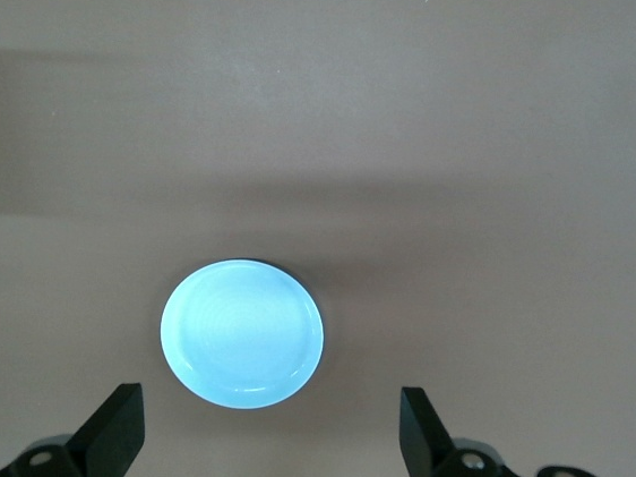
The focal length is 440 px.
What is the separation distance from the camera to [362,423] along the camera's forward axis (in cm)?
54.9

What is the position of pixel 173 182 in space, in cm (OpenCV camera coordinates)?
(-15.7, -6.0, 47.2)

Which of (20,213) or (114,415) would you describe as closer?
(114,415)

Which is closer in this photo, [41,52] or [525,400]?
[41,52]

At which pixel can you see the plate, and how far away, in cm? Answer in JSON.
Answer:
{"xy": [243, 337], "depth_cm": 51.6}

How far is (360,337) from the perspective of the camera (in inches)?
20.51

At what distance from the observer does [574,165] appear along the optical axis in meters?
0.477

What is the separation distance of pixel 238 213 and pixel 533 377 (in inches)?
16.01

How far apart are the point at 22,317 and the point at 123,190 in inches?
8.05

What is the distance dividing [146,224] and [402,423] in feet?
1.343

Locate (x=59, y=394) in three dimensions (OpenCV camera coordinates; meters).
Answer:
(-0.322, 0.195, 0.531)

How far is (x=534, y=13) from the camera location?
439mm

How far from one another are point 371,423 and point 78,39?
546 mm

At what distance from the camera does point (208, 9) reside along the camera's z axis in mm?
431

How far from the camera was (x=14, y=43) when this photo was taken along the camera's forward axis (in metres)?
0.434

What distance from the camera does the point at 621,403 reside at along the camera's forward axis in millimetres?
550

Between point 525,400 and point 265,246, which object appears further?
point 525,400

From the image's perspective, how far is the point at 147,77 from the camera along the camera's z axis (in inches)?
17.51
